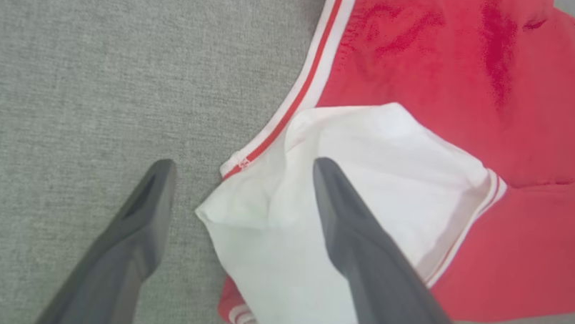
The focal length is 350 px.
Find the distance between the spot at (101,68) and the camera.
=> 0.154 meters
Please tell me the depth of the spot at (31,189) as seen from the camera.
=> 0.136 meters
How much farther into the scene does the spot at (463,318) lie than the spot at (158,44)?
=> 0.042 meters
